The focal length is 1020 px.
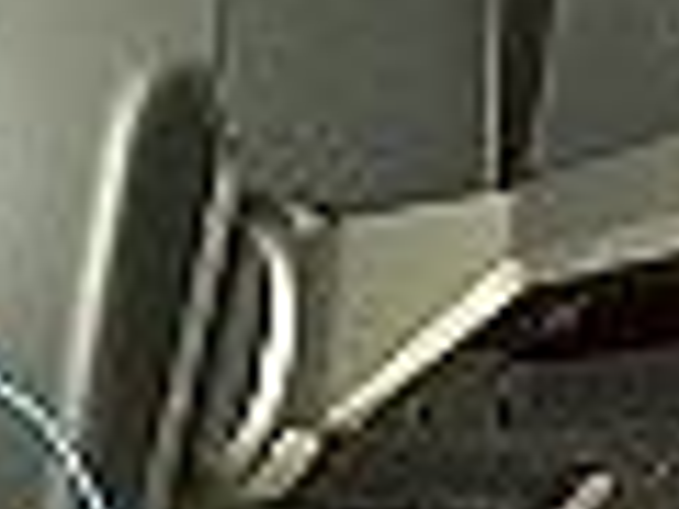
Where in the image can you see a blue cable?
(5, 390)

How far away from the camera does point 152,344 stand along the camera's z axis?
409 mm

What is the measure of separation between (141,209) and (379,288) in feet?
0.408

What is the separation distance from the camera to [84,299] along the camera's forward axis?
41.6cm

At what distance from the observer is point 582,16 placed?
588mm

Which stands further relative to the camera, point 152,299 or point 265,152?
point 265,152

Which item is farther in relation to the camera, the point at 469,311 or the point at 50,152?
the point at 50,152

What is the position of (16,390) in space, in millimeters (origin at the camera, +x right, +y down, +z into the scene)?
(-131, 55, 396)

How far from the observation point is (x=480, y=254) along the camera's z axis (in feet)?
1.087

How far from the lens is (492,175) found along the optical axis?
0.577 metres

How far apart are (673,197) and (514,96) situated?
0.978 ft

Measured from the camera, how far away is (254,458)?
0.375 meters

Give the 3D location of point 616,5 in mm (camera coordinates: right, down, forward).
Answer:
(155, -140, 603)

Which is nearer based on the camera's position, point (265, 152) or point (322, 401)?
point (322, 401)

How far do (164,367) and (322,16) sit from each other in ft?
0.728

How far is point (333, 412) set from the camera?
355mm

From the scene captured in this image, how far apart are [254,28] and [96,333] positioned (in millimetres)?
184

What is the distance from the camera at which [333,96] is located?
53.1cm
